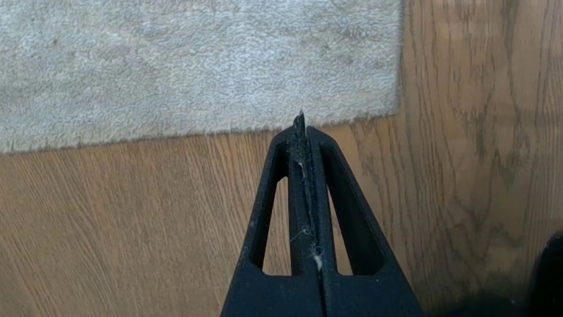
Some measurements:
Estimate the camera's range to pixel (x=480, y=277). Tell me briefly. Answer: It's roughly 0.548 meters from the lens.
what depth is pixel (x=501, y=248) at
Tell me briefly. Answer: Close to 0.531 meters.
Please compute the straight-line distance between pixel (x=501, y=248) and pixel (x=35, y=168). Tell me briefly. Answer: Somewhere around 0.562 meters.
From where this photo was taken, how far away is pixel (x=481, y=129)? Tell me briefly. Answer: 0.472 meters from the camera.
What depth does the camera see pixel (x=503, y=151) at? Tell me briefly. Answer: Around 0.482 meters.
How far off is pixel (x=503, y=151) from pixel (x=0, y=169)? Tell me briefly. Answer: Somewhere around 0.571 meters.
